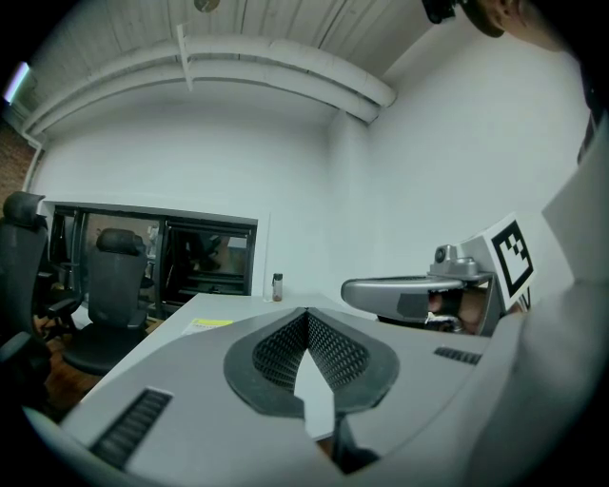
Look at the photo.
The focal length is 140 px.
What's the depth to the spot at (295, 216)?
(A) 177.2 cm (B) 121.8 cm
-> B
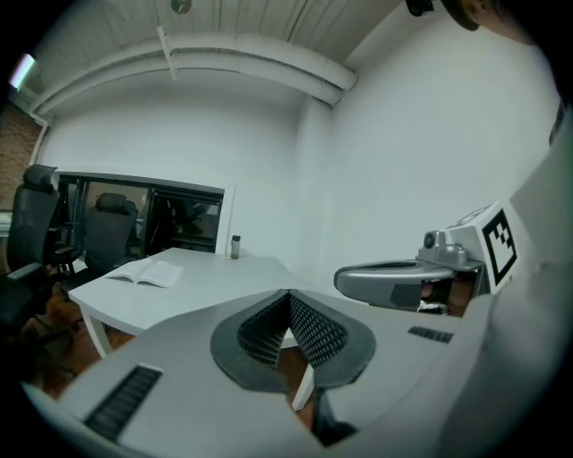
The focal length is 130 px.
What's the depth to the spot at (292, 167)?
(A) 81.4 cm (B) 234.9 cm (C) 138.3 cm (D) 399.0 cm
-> C
